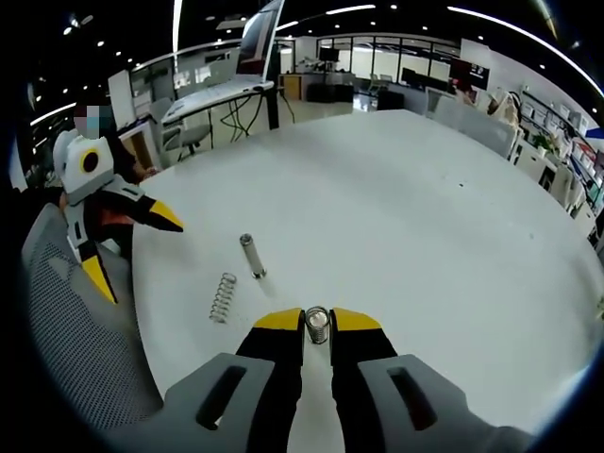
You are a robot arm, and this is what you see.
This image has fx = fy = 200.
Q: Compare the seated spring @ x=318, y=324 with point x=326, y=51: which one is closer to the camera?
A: the seated spring @ x=318, y=324
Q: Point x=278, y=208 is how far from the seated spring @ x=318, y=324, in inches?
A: 8 in
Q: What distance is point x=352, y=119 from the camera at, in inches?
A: 25 in
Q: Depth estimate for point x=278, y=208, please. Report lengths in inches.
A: 11 in
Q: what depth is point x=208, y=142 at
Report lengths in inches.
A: 87 in
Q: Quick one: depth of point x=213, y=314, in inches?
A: 7 in
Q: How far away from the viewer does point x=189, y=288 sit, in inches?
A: 7 in
